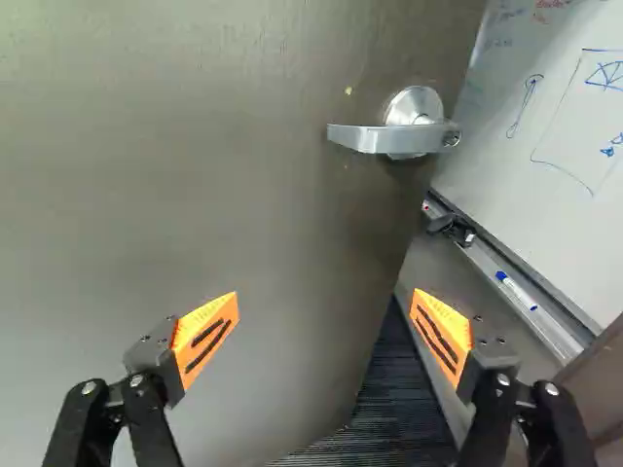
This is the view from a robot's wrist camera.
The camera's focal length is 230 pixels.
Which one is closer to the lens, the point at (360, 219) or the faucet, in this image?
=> I don't see any faucet in this image.
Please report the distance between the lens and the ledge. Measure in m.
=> Estimated at 0.473 metres.
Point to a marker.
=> (516, 290)
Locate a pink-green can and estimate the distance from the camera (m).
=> I don't see a pink-green can.
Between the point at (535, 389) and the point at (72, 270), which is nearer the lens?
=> The point at (535, 389).
